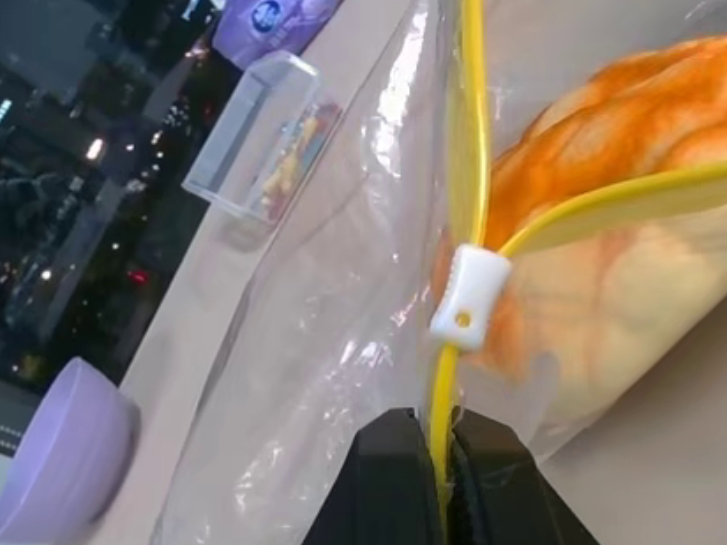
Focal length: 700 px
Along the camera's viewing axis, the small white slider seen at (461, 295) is 8.1 cm out.
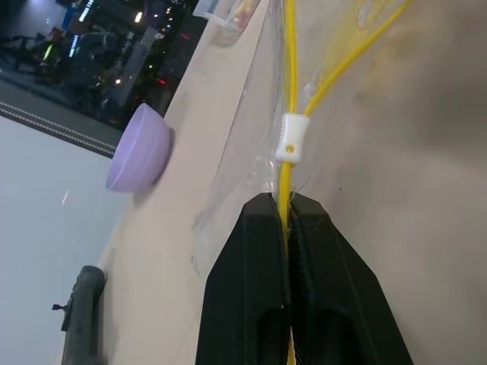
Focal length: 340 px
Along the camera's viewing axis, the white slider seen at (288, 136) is 8.3 cm out.
